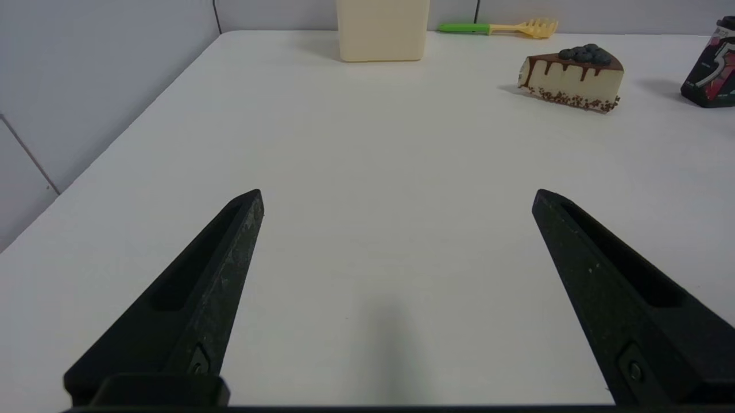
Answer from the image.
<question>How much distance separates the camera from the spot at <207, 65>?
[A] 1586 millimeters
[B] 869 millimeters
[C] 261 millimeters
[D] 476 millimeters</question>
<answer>D</answer>
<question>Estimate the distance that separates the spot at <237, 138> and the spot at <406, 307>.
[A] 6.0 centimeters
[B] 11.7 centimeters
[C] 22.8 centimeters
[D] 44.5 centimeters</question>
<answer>C</answer>
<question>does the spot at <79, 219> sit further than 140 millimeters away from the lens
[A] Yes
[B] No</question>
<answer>A</answer>
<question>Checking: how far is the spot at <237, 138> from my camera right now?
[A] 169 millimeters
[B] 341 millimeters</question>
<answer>B</answer>
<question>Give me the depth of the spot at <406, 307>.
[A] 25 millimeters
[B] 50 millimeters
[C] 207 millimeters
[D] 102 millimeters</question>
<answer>C</answer>
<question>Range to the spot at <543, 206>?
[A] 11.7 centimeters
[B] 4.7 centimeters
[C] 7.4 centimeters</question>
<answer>A</answer>
